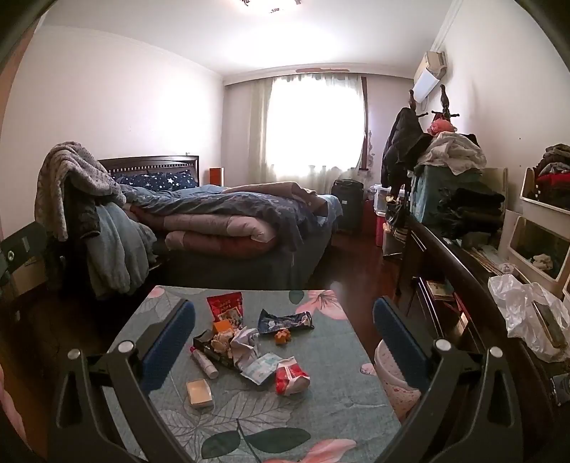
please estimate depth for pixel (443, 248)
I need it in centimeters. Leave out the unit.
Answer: 73.6
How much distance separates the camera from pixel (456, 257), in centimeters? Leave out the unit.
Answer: 61.0
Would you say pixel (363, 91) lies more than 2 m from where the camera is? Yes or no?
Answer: yes
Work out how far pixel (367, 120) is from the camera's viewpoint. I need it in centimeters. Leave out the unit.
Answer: 285.0
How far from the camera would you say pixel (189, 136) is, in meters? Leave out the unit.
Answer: 2.884
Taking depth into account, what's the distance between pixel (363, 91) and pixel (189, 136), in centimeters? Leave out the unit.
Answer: 273.9
